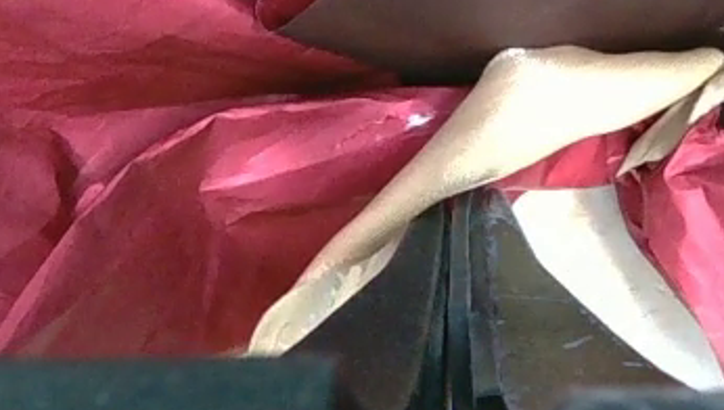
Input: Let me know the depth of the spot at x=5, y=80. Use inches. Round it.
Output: approximately 6 in
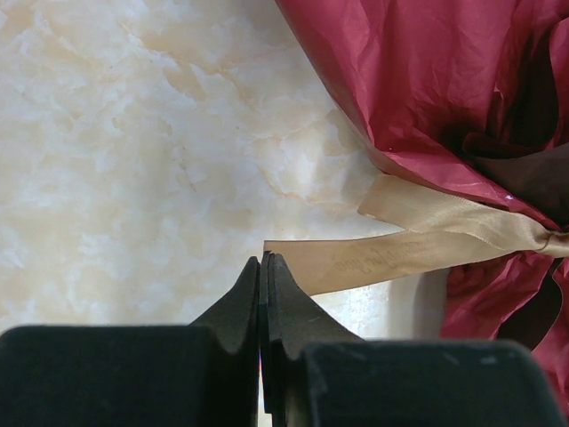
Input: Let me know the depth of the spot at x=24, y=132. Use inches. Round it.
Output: approximately 9 in
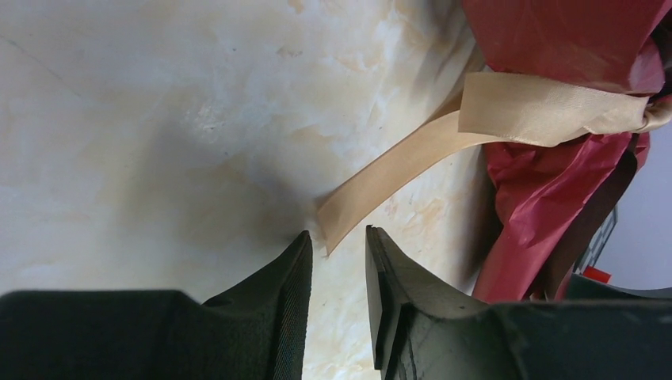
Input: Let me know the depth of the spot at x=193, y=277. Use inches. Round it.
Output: approximately 5 in
